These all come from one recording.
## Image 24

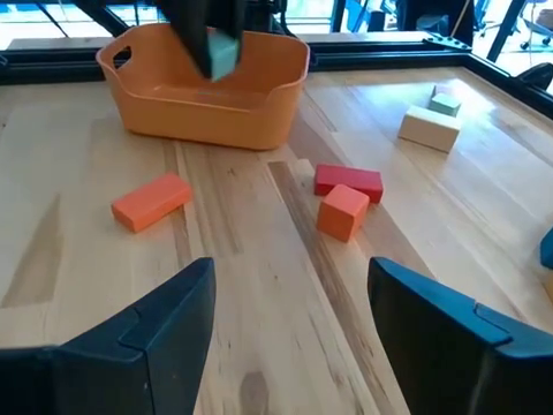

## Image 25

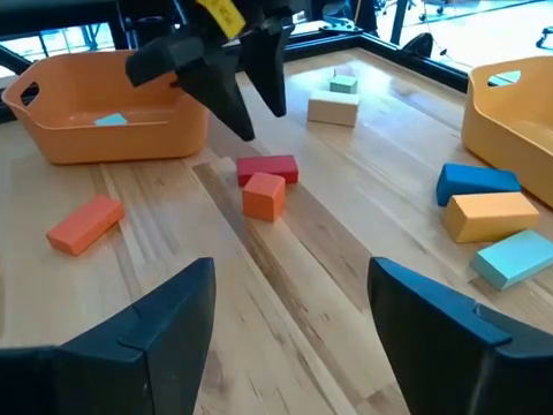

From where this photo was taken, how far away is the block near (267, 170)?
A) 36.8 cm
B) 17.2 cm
A
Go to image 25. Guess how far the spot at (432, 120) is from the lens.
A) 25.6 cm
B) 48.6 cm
B
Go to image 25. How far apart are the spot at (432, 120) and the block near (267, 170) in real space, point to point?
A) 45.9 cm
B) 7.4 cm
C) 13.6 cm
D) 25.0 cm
D
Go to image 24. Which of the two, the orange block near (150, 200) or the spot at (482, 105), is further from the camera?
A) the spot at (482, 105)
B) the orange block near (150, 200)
A
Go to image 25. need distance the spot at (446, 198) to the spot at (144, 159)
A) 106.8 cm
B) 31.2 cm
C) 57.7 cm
B
